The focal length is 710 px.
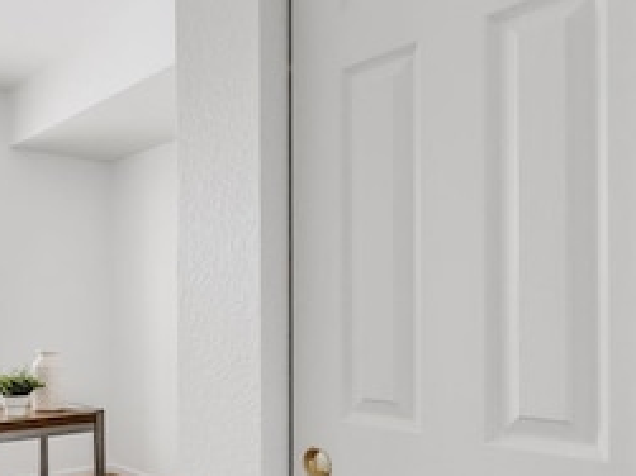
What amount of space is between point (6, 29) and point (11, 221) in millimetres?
1318

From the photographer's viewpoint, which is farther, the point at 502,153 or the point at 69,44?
the point at 69,44

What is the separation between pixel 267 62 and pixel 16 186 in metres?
3.56

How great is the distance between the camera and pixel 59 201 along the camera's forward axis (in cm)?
461

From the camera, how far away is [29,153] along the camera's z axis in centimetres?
446

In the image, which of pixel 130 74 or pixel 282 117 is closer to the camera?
pixel 282 117

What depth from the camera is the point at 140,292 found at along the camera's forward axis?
4.67 meters

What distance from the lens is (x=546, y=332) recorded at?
40.8 inches

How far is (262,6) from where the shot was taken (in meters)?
1.33

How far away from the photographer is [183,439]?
140 cm

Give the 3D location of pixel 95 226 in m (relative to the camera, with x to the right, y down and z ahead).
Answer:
(-1.56, -0.09, 4.80)

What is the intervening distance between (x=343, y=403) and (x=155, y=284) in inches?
138

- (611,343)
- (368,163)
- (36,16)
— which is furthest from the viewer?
(36,16)

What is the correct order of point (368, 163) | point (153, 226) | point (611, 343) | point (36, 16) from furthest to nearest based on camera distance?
1. point (153, 226)
2. point (36, 16)
3. point (368, 163)
4. point (611, 343)

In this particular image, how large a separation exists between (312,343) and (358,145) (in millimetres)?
344

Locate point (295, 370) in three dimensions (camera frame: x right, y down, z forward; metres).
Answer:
(-0.05, 0.24, 1.30)

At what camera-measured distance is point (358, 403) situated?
1.21m

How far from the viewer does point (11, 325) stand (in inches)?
167

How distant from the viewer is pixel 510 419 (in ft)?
3.47

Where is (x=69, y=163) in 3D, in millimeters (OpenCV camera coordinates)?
(-1705, -526, 4692)

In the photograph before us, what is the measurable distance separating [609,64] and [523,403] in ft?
1.45

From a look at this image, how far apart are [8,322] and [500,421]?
3.87 metres

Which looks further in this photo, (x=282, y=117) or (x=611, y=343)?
(x=282, y=117)
